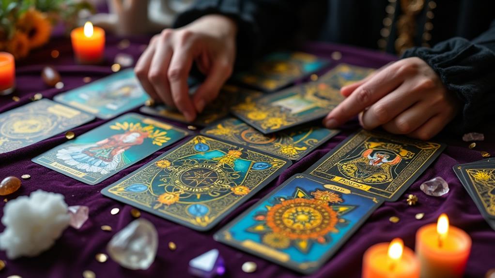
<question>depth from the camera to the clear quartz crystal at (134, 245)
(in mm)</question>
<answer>About 538 millimeters from the camera.</answer>
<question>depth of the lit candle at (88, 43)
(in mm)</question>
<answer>About 852 millimeters from the camera.</answer>
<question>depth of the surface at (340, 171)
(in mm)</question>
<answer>About 632 millimeters from the camera.</answer>
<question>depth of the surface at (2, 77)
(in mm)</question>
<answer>About 769 millimeters from the camera.</answer>
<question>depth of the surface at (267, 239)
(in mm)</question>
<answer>About 554 millimeters from the camera.</answer>
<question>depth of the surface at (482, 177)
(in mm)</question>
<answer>About 619 millimeters from the camera.</answer>
